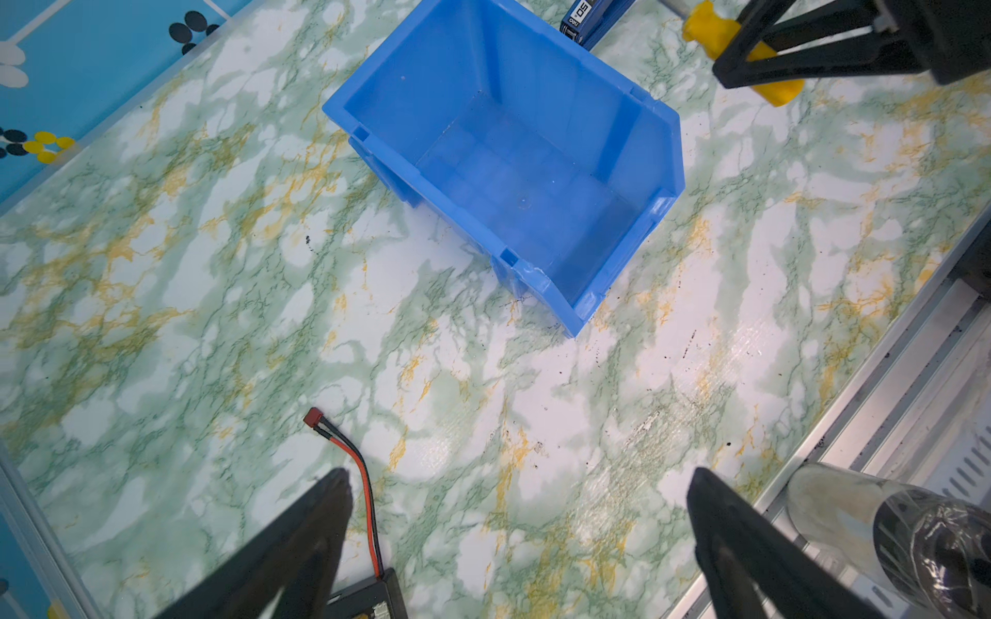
In the left-right direction, how far is the bin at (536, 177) from the fingers?
=> 2.8 centimetres to the right.
Relative to the gripper, is the red-black lead on the left? True or false?
=> True.
Estimate how much forward motion is left before the fingertips draw level with the red-black lead.
=> 15.4 centimetres.
How far does the TCP still need to travel forward to reach the level of the bin?
=> 30.0 centimetres.
